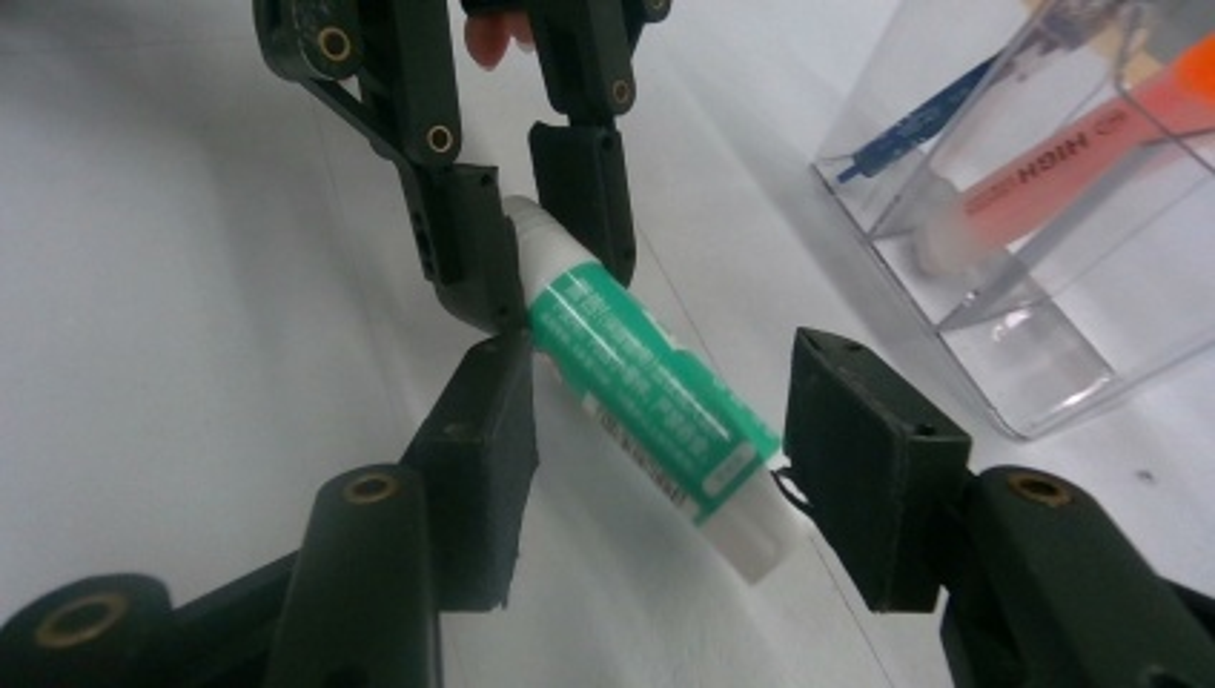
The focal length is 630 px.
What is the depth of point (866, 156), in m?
0.22
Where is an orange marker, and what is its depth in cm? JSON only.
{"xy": [1007, 207], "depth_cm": 17.2}
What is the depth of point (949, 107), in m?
0.18
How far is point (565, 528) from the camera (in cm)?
15.4
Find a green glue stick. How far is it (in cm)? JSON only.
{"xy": [654, 397], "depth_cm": 12.2}
